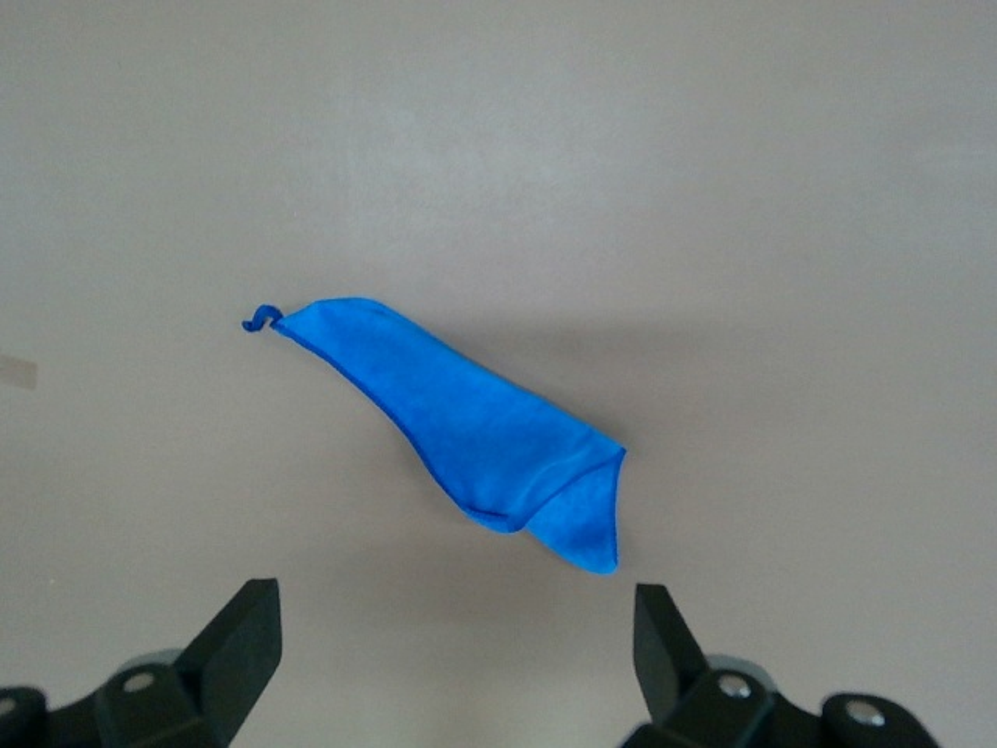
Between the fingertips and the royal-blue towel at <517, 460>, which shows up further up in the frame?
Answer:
the royal-blue towel at <517, 460>
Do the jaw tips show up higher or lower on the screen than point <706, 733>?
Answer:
higher
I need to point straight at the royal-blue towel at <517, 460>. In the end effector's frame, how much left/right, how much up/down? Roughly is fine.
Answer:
0.03 metres right; 0.05 metres down
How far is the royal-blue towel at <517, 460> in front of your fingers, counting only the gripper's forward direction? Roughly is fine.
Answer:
0.34 metres
